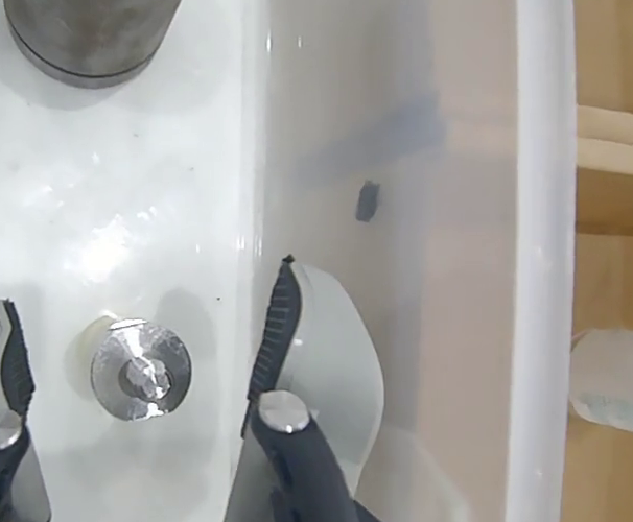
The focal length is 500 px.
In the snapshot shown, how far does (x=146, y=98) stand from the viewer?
163 millimetres

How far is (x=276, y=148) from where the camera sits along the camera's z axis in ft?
0.593

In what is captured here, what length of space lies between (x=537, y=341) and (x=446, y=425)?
0.082ft

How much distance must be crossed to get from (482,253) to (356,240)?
0.040 meters

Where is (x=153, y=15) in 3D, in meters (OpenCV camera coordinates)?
(-0.040, -0.062, 0.122)

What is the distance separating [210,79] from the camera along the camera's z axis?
17.4cm

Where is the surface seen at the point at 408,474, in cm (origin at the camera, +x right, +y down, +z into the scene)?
(2.0, 4.7, 11.6)

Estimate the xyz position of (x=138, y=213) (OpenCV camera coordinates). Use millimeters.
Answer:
(-59, -16, 159)

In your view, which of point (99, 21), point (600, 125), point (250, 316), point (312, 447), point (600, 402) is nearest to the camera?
point (312, 447)

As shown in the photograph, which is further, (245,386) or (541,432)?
(245,386)

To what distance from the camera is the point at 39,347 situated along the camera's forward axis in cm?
14.1

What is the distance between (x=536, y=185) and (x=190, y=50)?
123 millimetres

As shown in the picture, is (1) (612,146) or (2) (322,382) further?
(1) (612,146)

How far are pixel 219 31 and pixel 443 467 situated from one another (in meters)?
0.152

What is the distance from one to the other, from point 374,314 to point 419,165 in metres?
0.036

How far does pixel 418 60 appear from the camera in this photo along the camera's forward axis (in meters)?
0.123

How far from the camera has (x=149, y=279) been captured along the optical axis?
0.160 metres

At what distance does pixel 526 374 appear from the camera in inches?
3.84

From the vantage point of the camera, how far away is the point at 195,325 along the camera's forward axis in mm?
167

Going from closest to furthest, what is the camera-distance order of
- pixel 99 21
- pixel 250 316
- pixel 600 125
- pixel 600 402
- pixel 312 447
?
1. pixel 312 447
2. pixel 99 21
3. pixel 600 125
4. pixel 250 316
5. pixel 600 402

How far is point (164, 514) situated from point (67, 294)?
0.273ft

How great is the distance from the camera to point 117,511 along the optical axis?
0.151m

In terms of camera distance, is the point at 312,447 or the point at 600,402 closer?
the point at 312,447
